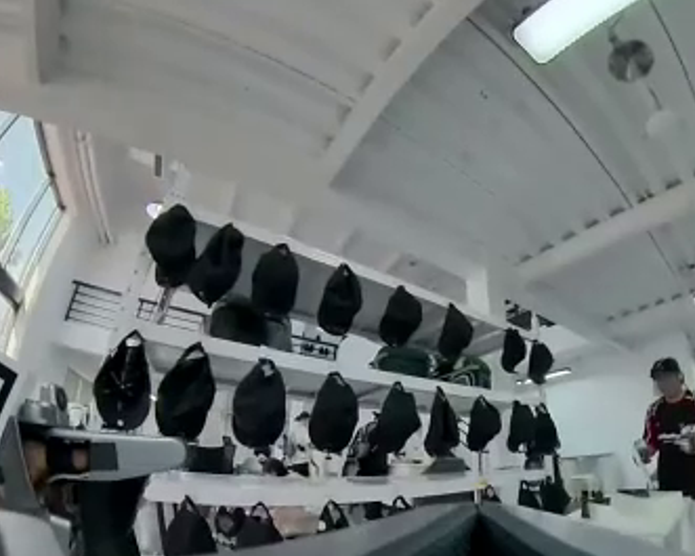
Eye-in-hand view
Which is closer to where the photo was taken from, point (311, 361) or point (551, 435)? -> point (311, 361)
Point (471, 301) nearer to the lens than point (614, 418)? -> yes
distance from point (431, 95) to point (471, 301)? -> 5.1 feet
